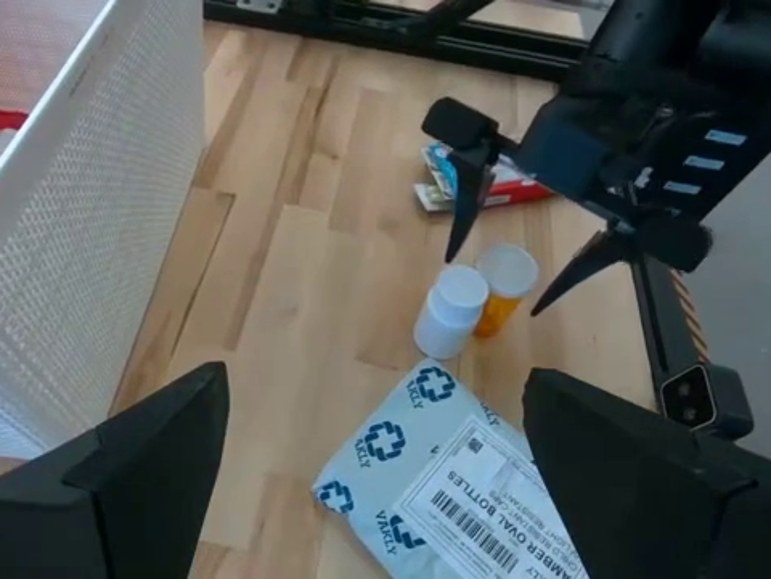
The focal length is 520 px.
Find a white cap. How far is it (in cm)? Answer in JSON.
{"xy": [508, 266], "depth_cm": 39.1}
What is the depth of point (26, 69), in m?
0.481
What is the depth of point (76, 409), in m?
0.304
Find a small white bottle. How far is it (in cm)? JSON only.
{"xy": [455, 304], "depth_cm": 36.3}
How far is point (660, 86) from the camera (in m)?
0.260
